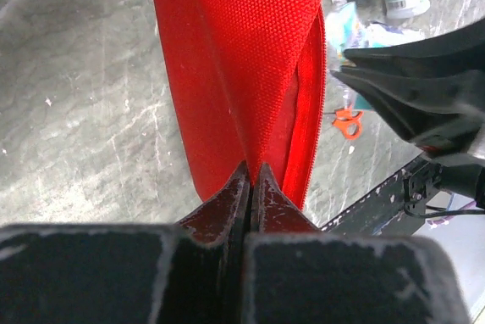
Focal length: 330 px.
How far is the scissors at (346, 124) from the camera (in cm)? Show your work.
True size ≈ 3.6 cm
Endpoints: (346, 138), (348, 107)
Size in pixels = sqrt((348 - 346)^2 + (138 - 107)^2) = 31 px
Depth = focal length * true size / size in pixels = 330 * 3.6 / 31 = 38.3 cm
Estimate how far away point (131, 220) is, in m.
0.254
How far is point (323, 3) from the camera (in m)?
0.328
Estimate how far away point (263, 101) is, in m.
0.108
